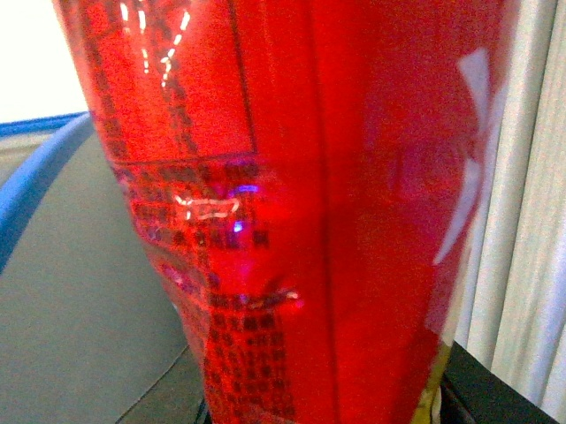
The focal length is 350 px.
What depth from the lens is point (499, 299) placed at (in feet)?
1.457

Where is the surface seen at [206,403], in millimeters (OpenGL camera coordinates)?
(-15, -38, -71)

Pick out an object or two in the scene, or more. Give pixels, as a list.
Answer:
- drink (301, 212)

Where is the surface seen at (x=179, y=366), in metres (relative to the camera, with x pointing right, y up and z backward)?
(-0.022, -0.032, -0.074)

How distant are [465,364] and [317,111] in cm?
6.0

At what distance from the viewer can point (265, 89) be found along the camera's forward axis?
64mm

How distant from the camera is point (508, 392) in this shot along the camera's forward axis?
0.213ft

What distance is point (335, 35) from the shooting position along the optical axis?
0.203 ft

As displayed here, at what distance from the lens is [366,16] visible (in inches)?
2.48

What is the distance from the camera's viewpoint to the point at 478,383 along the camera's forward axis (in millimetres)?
68

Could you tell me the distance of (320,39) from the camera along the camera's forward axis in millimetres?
62

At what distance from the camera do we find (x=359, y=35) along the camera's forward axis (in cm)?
6.3

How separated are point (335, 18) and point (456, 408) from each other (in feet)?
0.243
